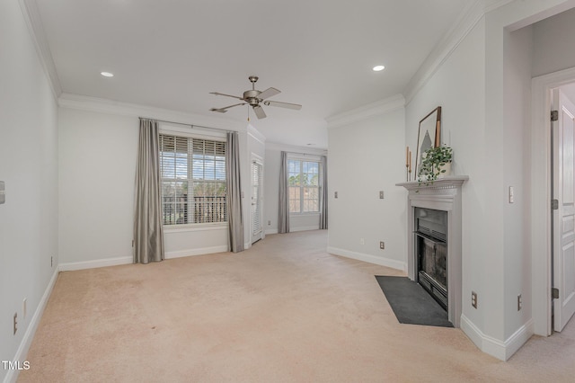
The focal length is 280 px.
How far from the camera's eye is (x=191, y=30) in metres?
2.56

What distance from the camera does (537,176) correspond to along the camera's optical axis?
2.21m

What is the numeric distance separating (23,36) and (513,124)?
12.7 feet

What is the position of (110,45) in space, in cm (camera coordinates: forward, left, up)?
(283, 182, 150)

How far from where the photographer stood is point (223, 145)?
18.6 ft

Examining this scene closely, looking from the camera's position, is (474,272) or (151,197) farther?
(151,197)

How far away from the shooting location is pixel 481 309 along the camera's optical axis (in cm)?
215

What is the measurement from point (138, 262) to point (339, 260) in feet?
11.4

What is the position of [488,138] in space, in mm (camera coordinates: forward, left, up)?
(2092, -1527, 407)

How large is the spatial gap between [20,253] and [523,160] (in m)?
3.96

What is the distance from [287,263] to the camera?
4707mm

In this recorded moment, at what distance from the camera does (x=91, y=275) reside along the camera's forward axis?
13.2ft

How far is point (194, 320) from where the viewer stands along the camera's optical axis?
103 inches

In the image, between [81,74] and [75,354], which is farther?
[81,74]

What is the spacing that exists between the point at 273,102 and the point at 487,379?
3.01 m

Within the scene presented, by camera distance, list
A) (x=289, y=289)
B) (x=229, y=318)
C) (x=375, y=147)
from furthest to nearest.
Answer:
(x=375, y=147), (x=289, y=289), (x=229, y=318)

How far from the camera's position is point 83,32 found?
261 cm

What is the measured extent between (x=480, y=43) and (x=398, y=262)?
3.14 meters

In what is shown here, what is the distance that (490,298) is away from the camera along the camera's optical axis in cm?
208

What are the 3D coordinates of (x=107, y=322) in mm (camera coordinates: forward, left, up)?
(2588, 1695, -1230)

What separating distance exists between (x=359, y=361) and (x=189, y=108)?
456cm

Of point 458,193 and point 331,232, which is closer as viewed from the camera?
point 458,193

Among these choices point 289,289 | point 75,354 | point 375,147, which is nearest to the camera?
point 75,354
